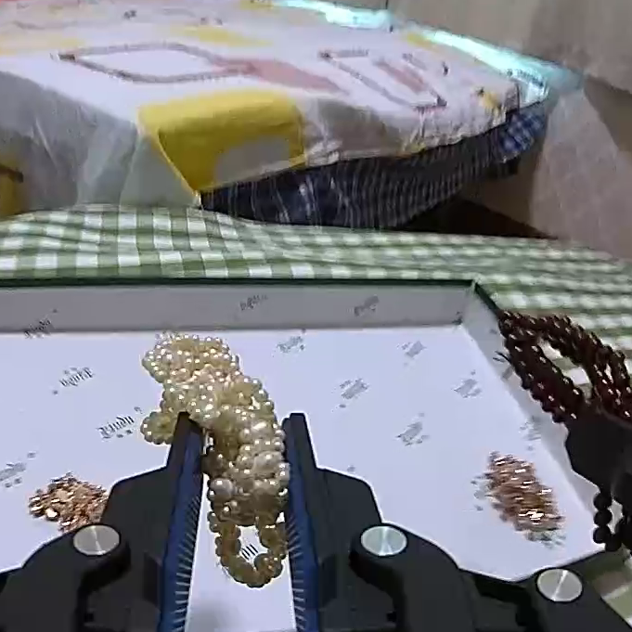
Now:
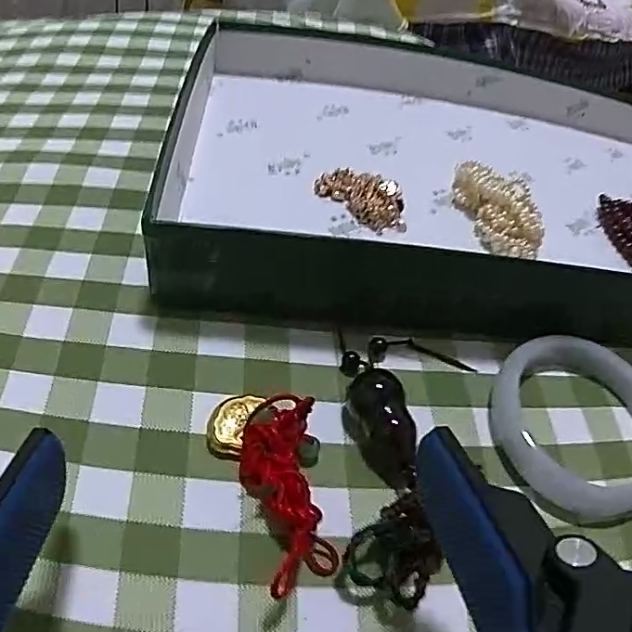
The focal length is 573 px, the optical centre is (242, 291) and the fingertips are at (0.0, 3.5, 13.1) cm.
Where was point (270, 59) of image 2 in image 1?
[16, 314]
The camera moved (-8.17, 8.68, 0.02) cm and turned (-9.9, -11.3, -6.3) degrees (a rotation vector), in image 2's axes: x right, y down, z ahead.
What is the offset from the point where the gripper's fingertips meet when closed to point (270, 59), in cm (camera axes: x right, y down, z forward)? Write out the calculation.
Match in image 1: (16, 314)
Lens distortion: too large to triangulate
Depth by eye ≈ 32.6 cm
Right of the camera ≈ 1.7 cm
Down from the camera ≈ -14.0 cm
From the fingertips = (right, down, depth) − fingertips = (1.7, -14.0, 32.6) − (0.0, 3.5, 13.1) = (1.7, -17.5, 19.5) cm
Between the fingers? no
